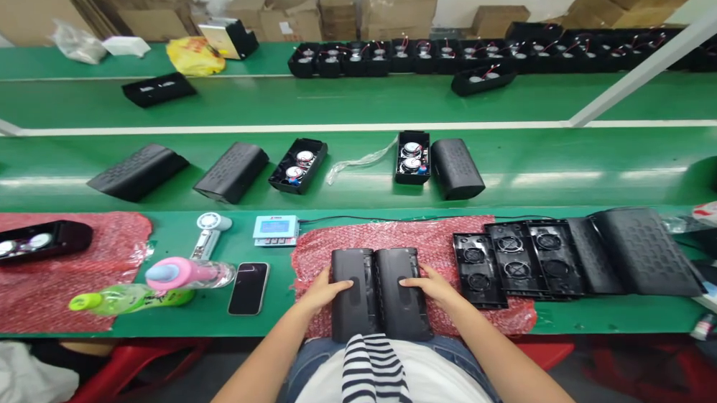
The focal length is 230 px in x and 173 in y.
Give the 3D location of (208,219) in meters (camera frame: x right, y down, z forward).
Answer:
(-0.383, 0.061, 0.583)

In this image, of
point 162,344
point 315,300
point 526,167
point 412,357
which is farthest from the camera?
point 162,344

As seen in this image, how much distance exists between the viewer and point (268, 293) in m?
0.54

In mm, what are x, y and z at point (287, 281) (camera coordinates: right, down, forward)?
(-176, 264, 554)

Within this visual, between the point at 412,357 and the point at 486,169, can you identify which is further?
the point at 486,169

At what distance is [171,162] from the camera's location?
72.2 centimetres

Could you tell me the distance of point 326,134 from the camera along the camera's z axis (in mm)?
933

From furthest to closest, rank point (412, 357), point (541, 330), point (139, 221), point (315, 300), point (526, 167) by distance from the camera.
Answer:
point (526, 167), point (139, 221), point (541, 330), point (315, 300), point (412, 357)

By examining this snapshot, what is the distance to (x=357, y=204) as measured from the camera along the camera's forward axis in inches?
26.64

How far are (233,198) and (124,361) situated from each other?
0.85m

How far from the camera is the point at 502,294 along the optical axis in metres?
0.51

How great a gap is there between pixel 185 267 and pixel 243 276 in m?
0.23

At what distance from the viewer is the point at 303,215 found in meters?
0.65

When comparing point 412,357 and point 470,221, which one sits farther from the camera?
point 470,221

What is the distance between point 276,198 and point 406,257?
0.45m

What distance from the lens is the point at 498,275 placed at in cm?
52.3

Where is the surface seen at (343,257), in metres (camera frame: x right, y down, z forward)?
(-0.032, 0.162, 0.481)

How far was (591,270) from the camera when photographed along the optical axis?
0.50 metres

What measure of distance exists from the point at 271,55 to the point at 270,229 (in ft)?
3.78

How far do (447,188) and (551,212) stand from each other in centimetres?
32.6

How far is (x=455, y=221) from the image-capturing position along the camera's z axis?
610 mm

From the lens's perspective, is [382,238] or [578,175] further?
[578,175]

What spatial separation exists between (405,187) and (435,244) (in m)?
0.24
